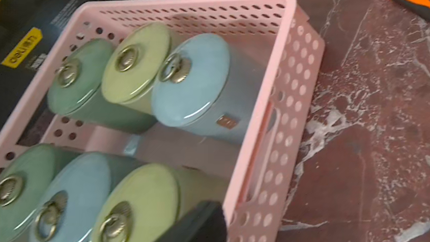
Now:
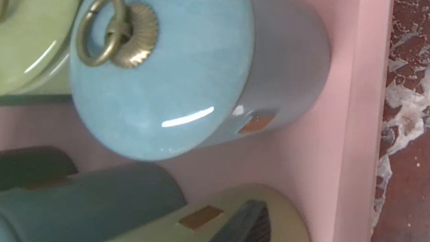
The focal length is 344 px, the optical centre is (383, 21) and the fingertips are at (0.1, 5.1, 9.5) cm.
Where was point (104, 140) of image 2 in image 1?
[159, 116]
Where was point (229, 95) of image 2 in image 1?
[212, 96]
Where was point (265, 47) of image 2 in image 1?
[234, 80]
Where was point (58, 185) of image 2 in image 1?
[131, 160]
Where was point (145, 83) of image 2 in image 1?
[180, 89]
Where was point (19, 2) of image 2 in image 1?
[140, 60]
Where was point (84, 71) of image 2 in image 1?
[159, 85]
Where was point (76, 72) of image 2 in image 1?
[155, 86]
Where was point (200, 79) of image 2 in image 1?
[202, 89]
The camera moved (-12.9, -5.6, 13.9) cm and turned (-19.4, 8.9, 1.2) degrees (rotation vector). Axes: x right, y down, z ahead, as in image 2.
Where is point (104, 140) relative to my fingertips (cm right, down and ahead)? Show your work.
In image 1: (159, 116)
Lens distortion: small
With the camera's turn undone = (159, 116) rotated by (19.4, -8.9, -1.2) degrees = (86, 7)
Parallax in y = 7 - 140 = -133 px
Pixels from centre = 7 - 21 = -14 px
Depth = (focal length × move down - pixels from centre × move ahead) / parallax = (344 × (-5.6) - (-14) × 13.9) / (-133) = (-1926.4 - (-194.6)) / (-133) = -1731.8 / (-133) = 13.0 cm
Right of the camera ≈ -10.6 cm
Down from the camera ≈ 4.2 cm
Offset = (right, down, depth) - fingertips = (-10.6, 4.2, 13.0) - (0.1, 5.1, 9.5) = (-10.7, -0.9, 3.5) cm
Between the fingers? no
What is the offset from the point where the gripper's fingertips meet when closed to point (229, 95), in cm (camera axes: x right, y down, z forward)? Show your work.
In image 1: (212, 96)
Lens distortion: small
With the camera's turn undone = (212, 96) rotated by (19.4, -8.9, -1.2) degrees = (144, -16)
Parallax in y = -16 - 95 = -111 px
Pixels from centre = -16 - 21 = -37 px
Depth = (focal length × move down - pixels from centre × move ahead) / parallax = (344 × (-5.6) - (-37) × 13.9) / (-111) = (-1926.4 - (-514.3)) / (-111) = -1412.1 / (-111) = 12.7 cm
Right of the camera ≈ -5.8 cm
Down from the camera ≈ 2.5 cm
Offset = (right, down, depth) - fingertips = (-5.8, 2.5, 12.7) - (0.1, 5.1, 9.5) = (-5.9, -2.6, 3.2) cm
Between the fingers? no
